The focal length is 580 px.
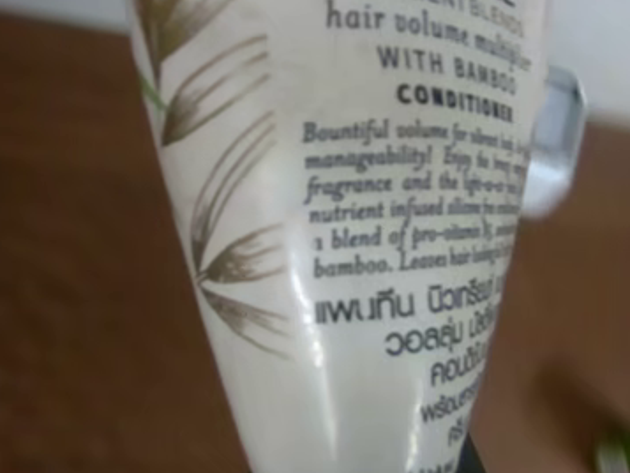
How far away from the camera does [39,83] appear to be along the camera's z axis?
0.525 meters

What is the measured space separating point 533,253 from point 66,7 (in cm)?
51.2

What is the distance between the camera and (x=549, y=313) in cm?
55.1

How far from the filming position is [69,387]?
431 mm

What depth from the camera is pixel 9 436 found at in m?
0.409

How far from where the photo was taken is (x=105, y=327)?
45.3cm

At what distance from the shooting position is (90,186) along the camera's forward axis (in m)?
0.497

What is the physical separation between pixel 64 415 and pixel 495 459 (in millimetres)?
346

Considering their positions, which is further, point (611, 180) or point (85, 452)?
point (611, 180)

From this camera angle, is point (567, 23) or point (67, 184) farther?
point (567, 23)

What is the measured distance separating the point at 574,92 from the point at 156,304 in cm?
44.3

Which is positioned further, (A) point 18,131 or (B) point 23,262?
(A) point 18,131

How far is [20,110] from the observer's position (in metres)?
0.510

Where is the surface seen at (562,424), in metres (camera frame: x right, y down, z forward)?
(0.226, 0.172, 0.507)

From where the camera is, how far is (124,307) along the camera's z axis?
46.2cm

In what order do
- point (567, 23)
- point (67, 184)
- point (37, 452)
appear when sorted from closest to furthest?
point (37, 452), point (67, 184), point (567, 23)

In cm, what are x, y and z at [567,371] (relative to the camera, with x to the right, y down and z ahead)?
(24.2, 12.9, 53.0)

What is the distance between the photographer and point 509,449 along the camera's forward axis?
1.596 feet

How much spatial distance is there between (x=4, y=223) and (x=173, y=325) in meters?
0.156

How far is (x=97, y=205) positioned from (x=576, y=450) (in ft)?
1.548

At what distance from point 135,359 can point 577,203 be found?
480mm

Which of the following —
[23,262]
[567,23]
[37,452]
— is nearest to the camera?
[37,452]

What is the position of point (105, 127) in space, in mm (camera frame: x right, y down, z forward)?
(-185, -96, 522)
